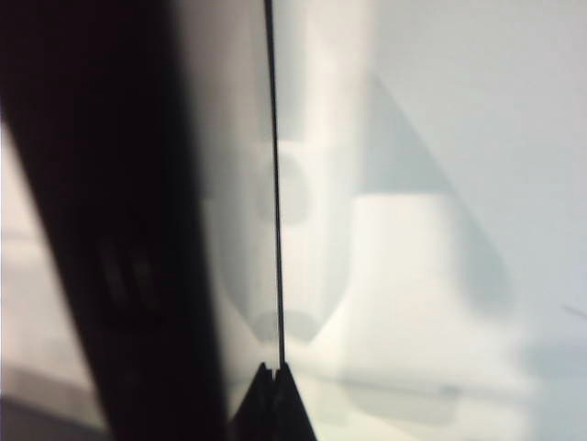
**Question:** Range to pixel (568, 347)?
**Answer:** 138 millimeters.

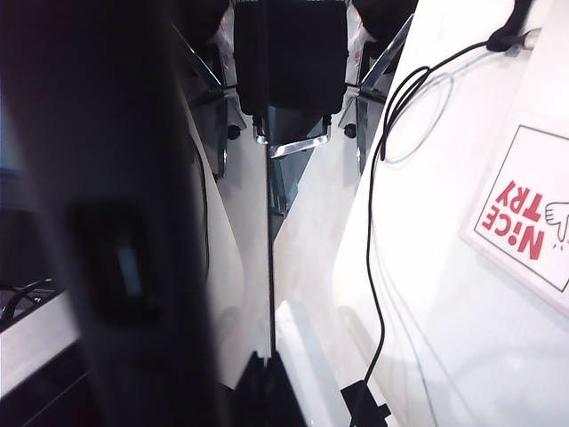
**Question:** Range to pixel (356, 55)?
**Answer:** 1805 millimeters.

